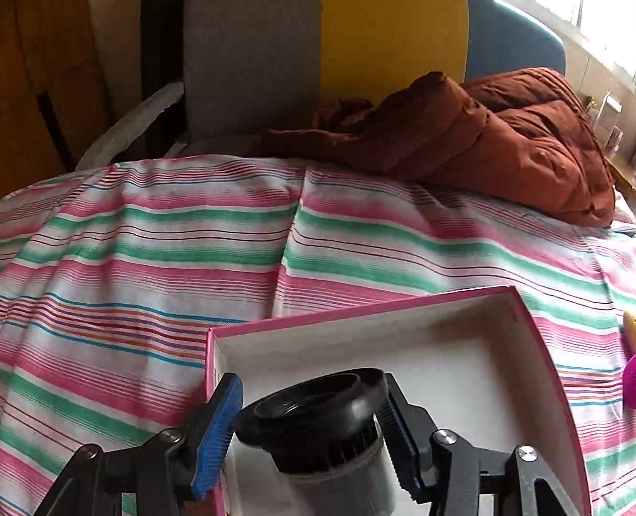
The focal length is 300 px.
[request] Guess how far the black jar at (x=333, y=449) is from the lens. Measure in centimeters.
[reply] Roughly 7.5 cm.
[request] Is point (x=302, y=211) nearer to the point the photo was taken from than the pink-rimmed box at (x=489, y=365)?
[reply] No.
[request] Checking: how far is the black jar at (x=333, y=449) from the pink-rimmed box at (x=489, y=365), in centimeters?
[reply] 12.8 cm
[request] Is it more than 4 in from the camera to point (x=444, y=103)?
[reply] Yes.
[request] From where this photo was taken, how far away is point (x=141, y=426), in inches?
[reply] 4.9 in.
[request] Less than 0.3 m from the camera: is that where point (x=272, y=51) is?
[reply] No.
